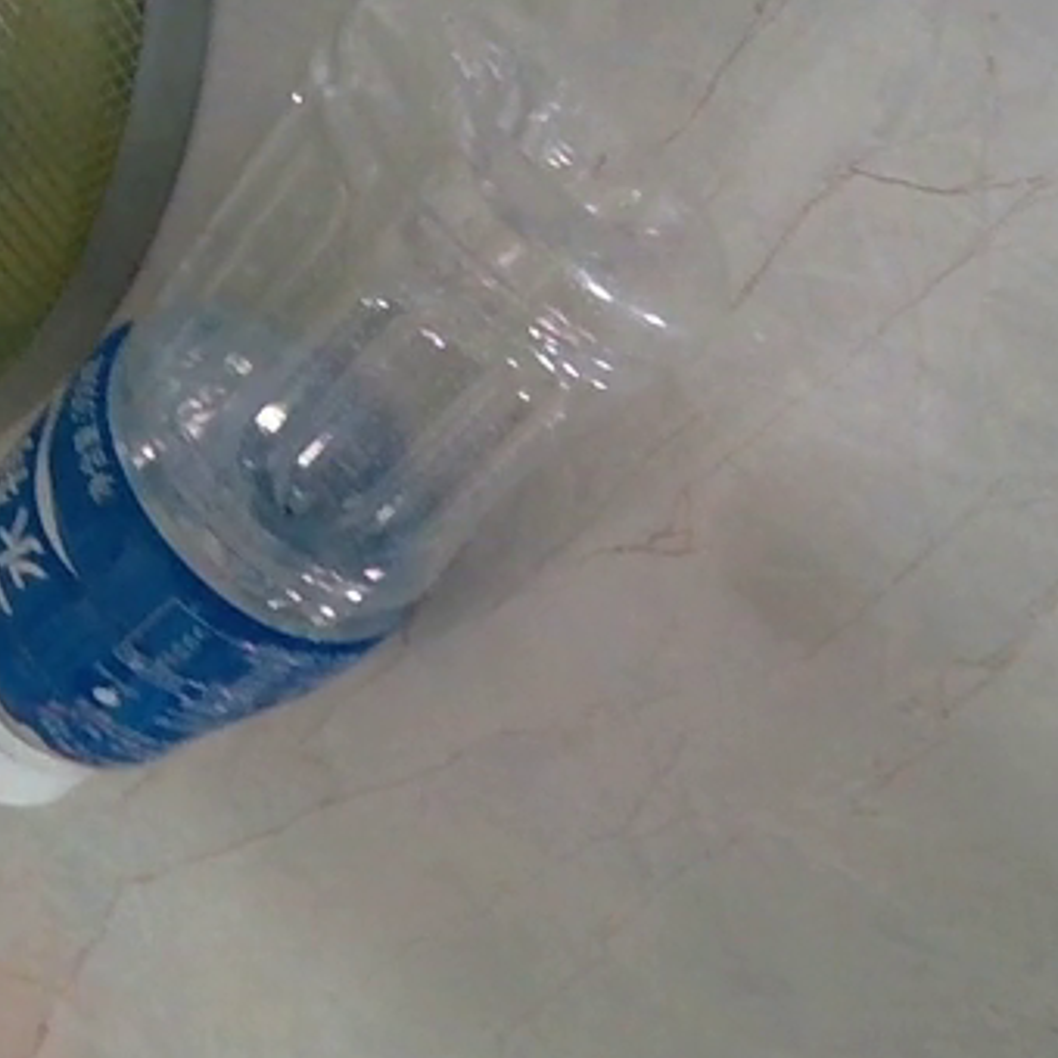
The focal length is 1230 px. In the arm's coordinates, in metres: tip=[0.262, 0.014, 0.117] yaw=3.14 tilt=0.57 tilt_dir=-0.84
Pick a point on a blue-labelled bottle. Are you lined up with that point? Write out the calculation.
Blue-labelled bottle: pixel (440, 266)
Going straight down, the gripper lands at: (832, 635)
Error right in the picture ≈ -0.055 m
Error up in the picture ≈ 0.058 m
Picture right, in the arm's axes = (cos(yaw), sin(yaw)) = (cos(3.14), sin(3.14)) = (-1.000, 0.002)
Picture up, in the arm's axes = (-sin(yaw), cos(yaw)) = (-0.002, -1.000)
Move = error right × picture right + error up × picture up = -0.055 × (-1.000, 0.002) + 0.058 × (-0.002, -1.000) = (0.055, -0.058) m
New position = tip + move = (0.262, 0.014) + (0.055, -0.058) = (0.317, -0.044) m
Length of the move = √(0.055² + (-0.058)²) = 0.080 m
Lined up (within 0.02 m)? 0.080 ≥ 0.02, so no
